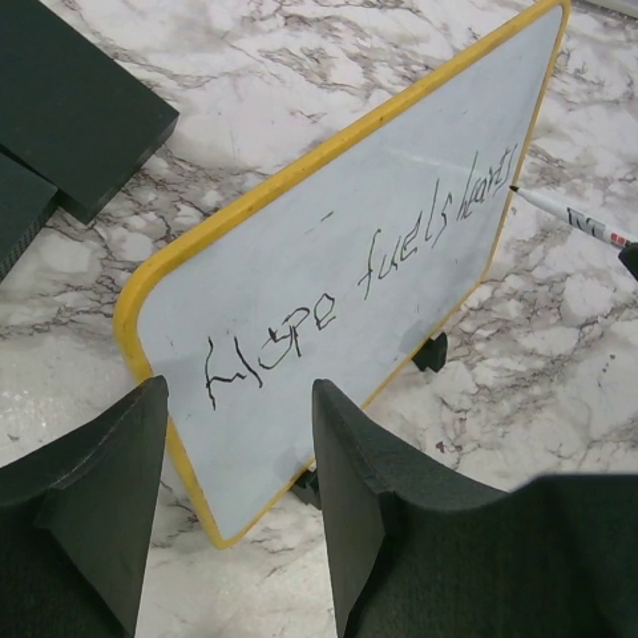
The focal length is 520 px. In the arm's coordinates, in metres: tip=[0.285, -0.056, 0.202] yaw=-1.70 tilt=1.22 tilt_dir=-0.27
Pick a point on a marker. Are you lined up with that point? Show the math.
Marker: pixel (601, 231)
Going straight down, the gripper lands at: (193, 417)
Offset right in the picture ≈ 0.242 m
Offset up in the picture ≈ 0.121 m
Picture right, in the arm's axes = (cos(yaw), sin(yaw)) = (cos(-1.70), sin(-1.70)) = (-0.129, -0.992)
Picture up, in the arm's axes = (-sin(yaw), cos(yaw)) = (0.992, -0.129)
Move = offset right * picture right + offset up * picture up = 0.242 * (-0.129, -0.992) + 0.121 * (0.992, -0.129) = (0.089, -0.256) m
Target = tip + move = (0.285, -0.056) + (0.089, -0.256) = (0.374, -0.312) m
Distance to move = sqrt(0.089^2 + (-0.256)^2) = 0.271 m
Lined up (within 0.02 m)? 0.271 >= 0.02, so no
